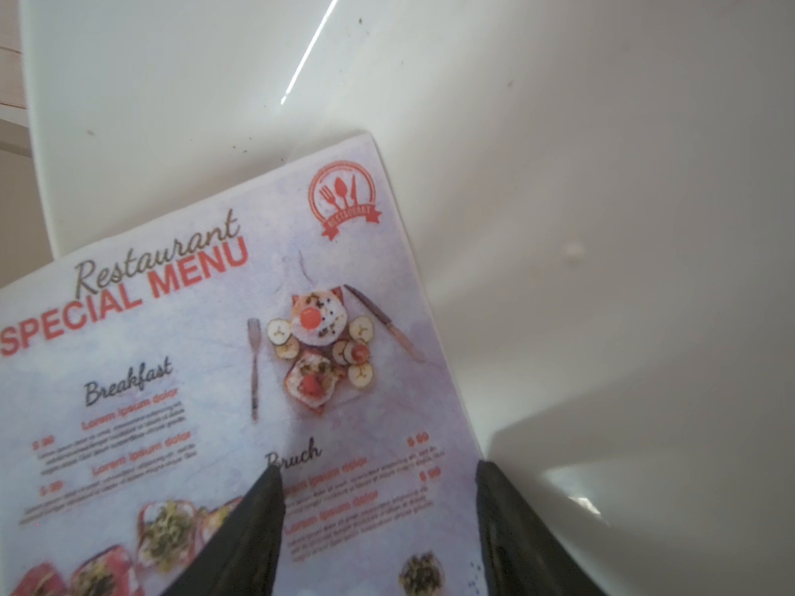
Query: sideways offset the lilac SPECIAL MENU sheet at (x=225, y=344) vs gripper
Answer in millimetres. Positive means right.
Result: -54
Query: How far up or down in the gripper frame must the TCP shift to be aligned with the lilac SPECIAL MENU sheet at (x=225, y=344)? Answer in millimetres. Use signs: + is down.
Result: -29
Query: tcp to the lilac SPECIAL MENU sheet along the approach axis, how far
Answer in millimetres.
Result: 23
